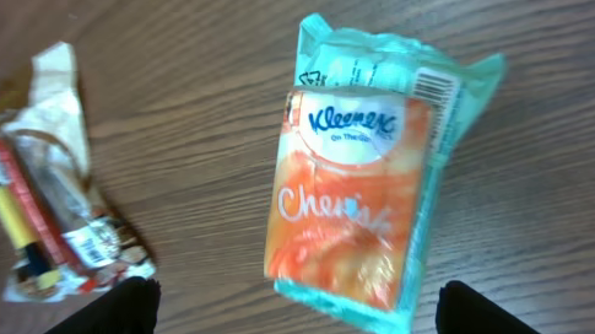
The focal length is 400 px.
* **the barcode located at 434,89 side relative to gripper (left/right):** Right.
* **fingers to the barcode located at 434,89 forward along the gripper's axis:** 75mm.
* **the barcode located at 434,89 offset above or below gripper aim (wrist camera):** Up by 31mm.
